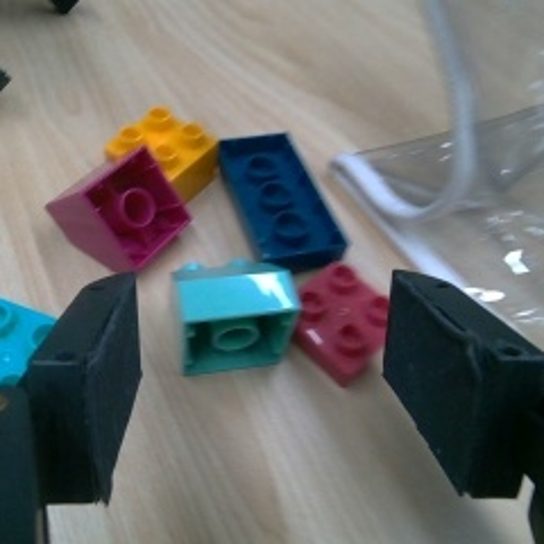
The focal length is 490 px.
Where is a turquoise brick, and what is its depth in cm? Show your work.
Position in the image: (239, 304)
Opposite edges: (182, 320), (299, 308)
Size in the image = sqrt((299 - 182)^2 + (320 - 308)^2) = 118 px
True size: about 3.1 cm
Depth = focal length * true size / size in the image = 490 * 3.1 / 118 = 12.9 cm
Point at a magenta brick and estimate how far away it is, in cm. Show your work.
Position in the image: (119, 214)
Opposite edges: (80, 245), (167, 184)
Size in the image = sqrt((167 - 80)^2 + (245 - 184)^2) = 106 px
True size: about 3.7 cm
Depth = focal length * true size / size in the image = 490 * 3.7 / 106 = 17.1 cm
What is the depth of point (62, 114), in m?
0.22
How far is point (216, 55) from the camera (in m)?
0.27
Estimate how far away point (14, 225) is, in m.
0.18
